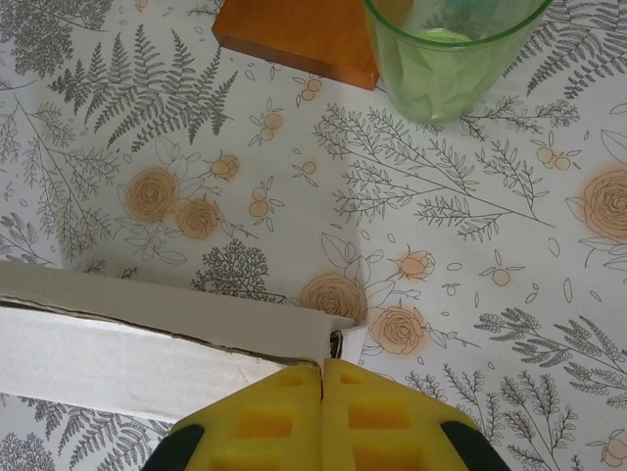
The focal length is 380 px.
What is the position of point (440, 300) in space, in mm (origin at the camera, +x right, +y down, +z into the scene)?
(71, 38, 220)

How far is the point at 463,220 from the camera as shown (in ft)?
0.739

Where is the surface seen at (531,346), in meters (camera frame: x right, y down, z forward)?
(0.117, 0.061, 0.207)

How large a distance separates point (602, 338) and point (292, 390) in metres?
0.203

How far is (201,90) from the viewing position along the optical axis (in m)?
0.275

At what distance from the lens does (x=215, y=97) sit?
10.70 inches

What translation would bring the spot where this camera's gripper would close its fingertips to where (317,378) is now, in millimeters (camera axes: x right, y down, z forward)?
(-1, -6, -13)

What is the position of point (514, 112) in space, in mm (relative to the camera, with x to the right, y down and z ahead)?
(121, -75, 231)

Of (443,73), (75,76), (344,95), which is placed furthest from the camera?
(75,76)

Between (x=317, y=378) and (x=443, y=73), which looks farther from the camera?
(x=443, y=73)

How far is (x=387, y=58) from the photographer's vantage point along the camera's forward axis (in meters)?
0.180

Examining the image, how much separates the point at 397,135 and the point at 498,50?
3.62 inches

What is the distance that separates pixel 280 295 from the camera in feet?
0.778

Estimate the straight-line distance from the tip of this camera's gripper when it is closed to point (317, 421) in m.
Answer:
0.029

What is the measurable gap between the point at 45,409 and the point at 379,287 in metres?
0.234

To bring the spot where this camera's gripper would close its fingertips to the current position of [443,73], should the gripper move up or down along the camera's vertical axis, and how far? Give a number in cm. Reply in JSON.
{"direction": "up", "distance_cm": 10.8}

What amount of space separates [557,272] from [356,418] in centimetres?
19.0

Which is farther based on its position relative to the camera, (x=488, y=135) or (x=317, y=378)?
(x=488, y=135)

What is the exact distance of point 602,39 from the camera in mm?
229

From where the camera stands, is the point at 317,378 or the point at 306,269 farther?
the point at 306,269

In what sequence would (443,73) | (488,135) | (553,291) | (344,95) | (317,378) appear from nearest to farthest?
(317,378) → (443,73) → (553,291) → (488,135) → (344,95)

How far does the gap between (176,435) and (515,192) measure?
0.724ft

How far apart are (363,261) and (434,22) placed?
158 mm

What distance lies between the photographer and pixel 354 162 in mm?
244

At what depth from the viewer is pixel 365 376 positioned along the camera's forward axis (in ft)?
0.264

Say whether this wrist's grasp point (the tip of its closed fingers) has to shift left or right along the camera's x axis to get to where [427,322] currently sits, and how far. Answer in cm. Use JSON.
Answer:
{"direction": "right", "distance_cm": 6.3}

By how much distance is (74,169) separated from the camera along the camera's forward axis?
11.14 inches
